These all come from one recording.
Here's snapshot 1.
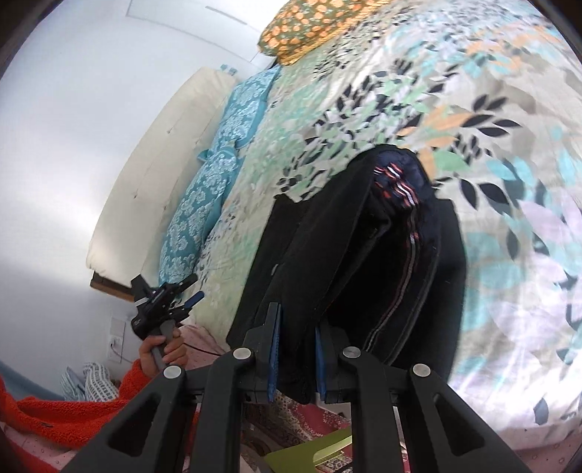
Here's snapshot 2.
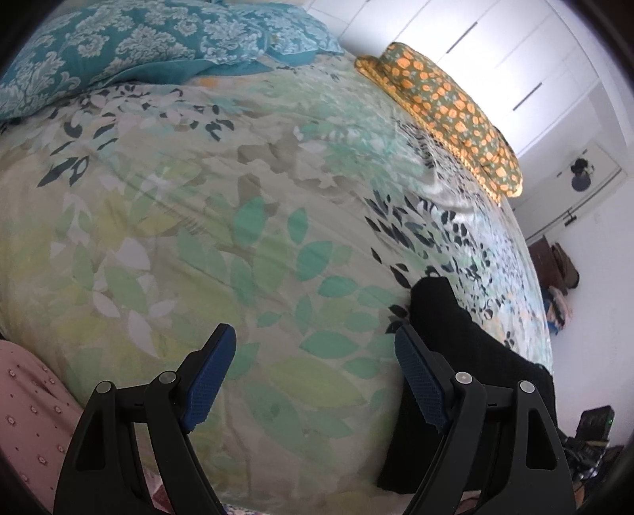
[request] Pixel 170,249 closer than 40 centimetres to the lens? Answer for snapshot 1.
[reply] no
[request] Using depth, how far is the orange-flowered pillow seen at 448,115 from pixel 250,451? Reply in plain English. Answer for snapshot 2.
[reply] approx 116.1 centimetres
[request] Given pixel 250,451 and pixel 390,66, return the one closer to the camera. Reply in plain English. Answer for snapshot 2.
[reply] Pretty sure it's pixel 250,451.
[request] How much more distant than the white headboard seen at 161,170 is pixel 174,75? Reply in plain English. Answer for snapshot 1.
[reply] Around 35.7 centimetres, I think.
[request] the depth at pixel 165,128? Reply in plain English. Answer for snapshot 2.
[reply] Its depth is about 23.8 centimetres.
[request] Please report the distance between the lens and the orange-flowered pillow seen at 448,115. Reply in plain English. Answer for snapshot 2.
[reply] 77.7 centimetres.
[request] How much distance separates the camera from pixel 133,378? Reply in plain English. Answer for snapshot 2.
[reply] 11.6 centimetres, roughly.
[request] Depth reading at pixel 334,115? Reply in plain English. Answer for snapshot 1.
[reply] Approximately 46.0 centimetres.
